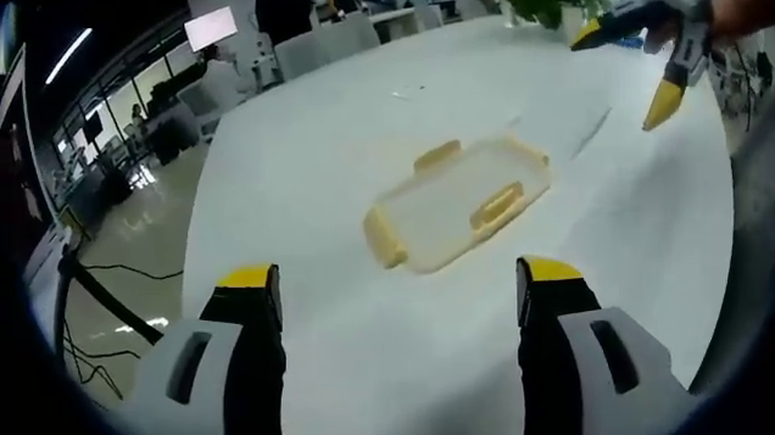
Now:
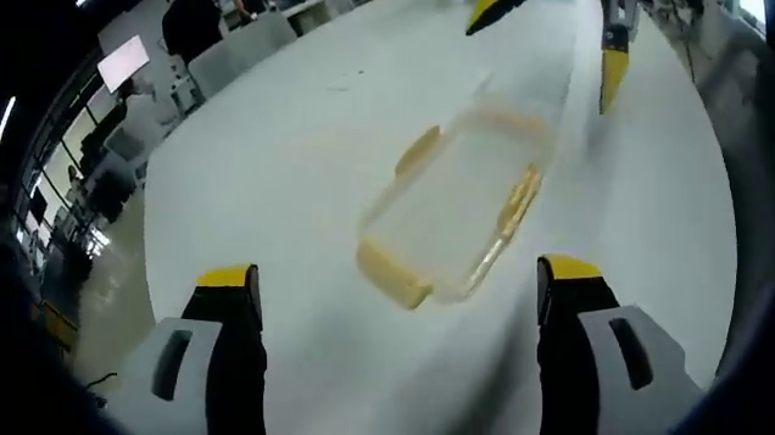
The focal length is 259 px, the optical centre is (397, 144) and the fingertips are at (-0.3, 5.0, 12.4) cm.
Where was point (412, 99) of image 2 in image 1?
[456, 117]
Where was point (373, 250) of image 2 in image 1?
[377, 217]
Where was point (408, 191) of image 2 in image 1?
[421, 185]
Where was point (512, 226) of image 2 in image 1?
[490, 229]
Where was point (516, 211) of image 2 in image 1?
[494, 217]
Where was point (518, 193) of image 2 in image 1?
[496, 203]
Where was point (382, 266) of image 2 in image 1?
[378, 230]
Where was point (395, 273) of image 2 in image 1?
[385, 237]
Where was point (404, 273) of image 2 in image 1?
[391, 239]
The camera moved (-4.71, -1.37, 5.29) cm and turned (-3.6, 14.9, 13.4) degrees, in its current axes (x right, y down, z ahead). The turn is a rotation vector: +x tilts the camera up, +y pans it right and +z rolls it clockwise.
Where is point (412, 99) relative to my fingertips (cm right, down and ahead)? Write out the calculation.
In image 1: (456, 117)
Lens distortion: small
With the camera's turn undone = (456, 117) rotated by (3.6, -14.9, -13.4) degrees = (379, 96)
Shift in x = 379 − 412 = -33 px
Pixels from centre = 379 − 397 = -18 px
Depth = (focal length × move right − pixels from centre × move ahead) ÷ shift = (259 × (-4.71) − (-18) × 5.29) ÷ (-33) = (-1219.89 − (-95.22)) ÷ (-33) = -1124.67 ÷ (-33) = 34.1 cm
Right of the camera = (x − centre x) × depth ÷ focal length = (412 − 397) × 34.1 ÷ 259 = 2.0 cm
Down from the camera = (y − centre y) × depth ÷ focal length = (99 − 144) × 34.1 ÷ 259 = -5.9 cm
Offset = (right, down, depth) − fingertips = (2.0, -5.9, 34.1) − (-0.3, 5.0, 12.4) = (2.3, -10.9, 21.7) cm
Is that point where the fingertips would close? no
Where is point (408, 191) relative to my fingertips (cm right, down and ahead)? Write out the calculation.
In image 1: (421, 185)
Lens distortion: small
With the camera's turn undone = (421, 185) rotated by (3.6, -14.9, -13.4) degrees = (361, 170)
Shift in x = 361 − 408 = -47 px
Pixels from centre = 361 − 397 = -36 px
Depth = (focal length × move right − pixels from centre × move ahead) ÷ shift = (259 × (-4.71) − (-36) × 5.29) ÷ (-47) = (-1219.89 − (-190.44)) ÷ (-47) = -1029.45 ÷ (-47) = 21.9 cm
Right of the camera = (x − centre x) × depth ÷ focal length = (408 − 397) × 21.9 ÷ 259 = 0.9 cm
Down from the camera = (y − centre y) × depth ÷ focal length = (191 − 144) × 21.9 ÷ 259 = 4.0 cm
Offset = (right, down, depth) − fingertips = (0.9, 4.0, 21.9) − (-0.3, 5.0, 12.4) = (1.2, -1.0, 9.5) cm
Is that point where the fingertips would close? no
